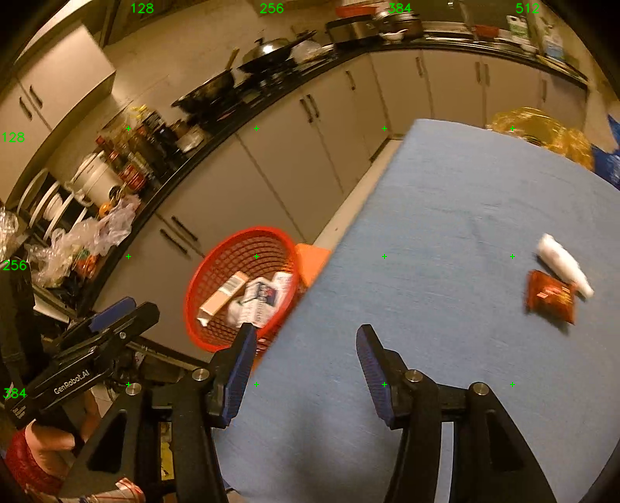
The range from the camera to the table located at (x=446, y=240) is 9.7 in.
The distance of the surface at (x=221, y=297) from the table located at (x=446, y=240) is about 12.7 in.
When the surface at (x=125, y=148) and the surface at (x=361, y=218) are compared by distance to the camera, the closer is the surface at (x=361, y=218).
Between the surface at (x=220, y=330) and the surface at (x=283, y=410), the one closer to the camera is the surface at (x=283, y=410).
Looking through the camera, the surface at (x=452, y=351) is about 7.3 in away.
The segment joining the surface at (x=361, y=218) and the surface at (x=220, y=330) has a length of 10.6 in.
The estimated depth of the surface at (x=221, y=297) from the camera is 13.6 in.
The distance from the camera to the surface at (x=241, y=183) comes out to 32.6 in.
